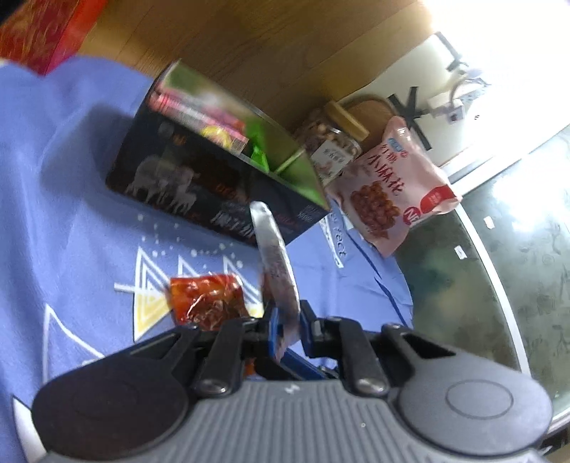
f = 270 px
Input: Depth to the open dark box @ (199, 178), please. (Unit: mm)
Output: ~191mm
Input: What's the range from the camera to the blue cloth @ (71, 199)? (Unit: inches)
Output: ~5.5in
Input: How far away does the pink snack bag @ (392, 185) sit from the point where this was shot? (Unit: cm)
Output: ~49.0cm
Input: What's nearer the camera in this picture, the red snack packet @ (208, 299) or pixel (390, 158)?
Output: the red snack packet @ (208, 299)
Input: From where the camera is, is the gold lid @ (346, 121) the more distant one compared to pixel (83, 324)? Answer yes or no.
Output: yes
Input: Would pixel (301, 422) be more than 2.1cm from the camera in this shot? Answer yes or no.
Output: yes
